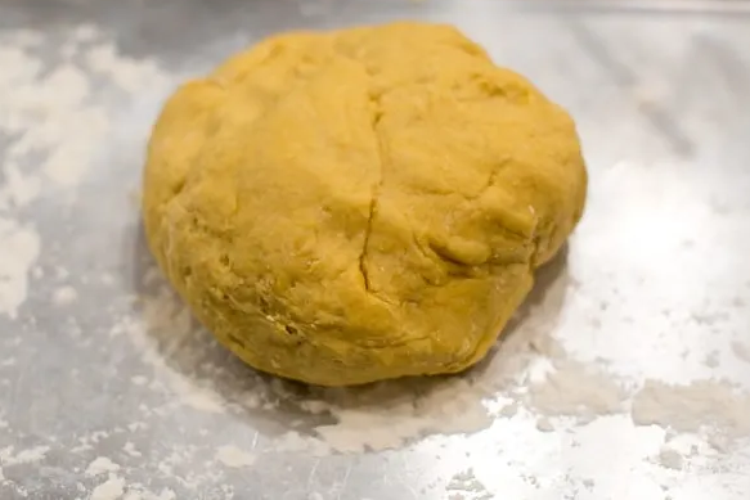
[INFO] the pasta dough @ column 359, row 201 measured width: 14.8 cm
